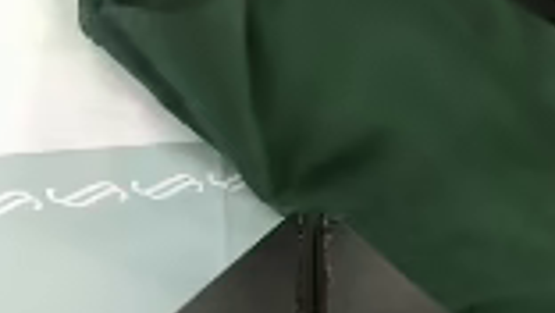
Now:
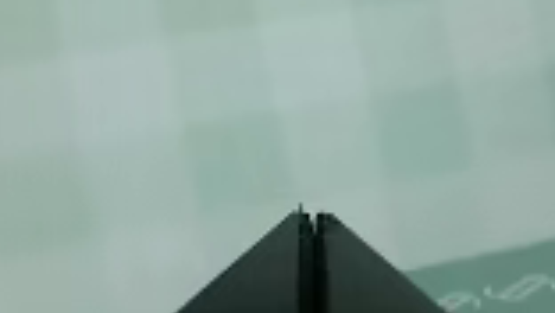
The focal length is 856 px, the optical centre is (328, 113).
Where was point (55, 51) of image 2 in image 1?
out of view
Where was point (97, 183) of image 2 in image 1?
out of view
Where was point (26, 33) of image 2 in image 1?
out of view
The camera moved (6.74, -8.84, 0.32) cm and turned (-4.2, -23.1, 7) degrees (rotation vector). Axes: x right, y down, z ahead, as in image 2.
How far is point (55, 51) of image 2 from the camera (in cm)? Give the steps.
Same point in image 1: out of view, so can't triangulate
Depth by eye ≈ 33.8 cm
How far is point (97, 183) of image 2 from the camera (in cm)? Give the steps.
Same point in image 1: out of view, so can't triangulate
Depth by eye ≈ 33.8 cm
